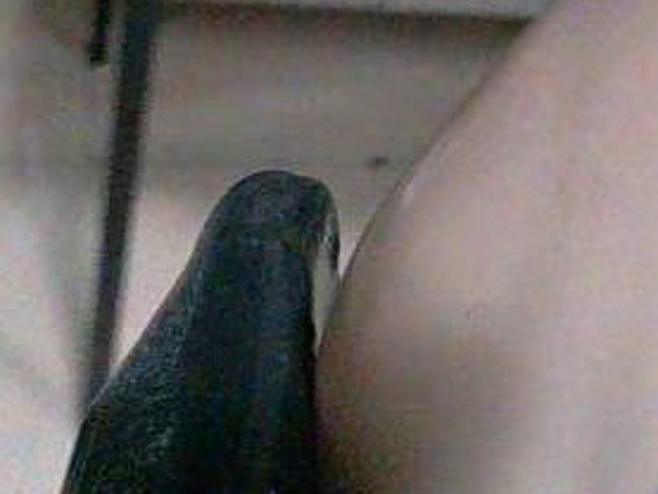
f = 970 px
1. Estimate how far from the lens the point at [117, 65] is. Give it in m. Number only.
0.635
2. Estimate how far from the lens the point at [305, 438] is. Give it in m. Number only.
0.062
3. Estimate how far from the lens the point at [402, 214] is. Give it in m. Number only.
0.066
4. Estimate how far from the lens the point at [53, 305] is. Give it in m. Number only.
0.895
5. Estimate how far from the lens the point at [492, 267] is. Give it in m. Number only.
0.060
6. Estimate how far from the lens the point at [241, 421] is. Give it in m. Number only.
0.059
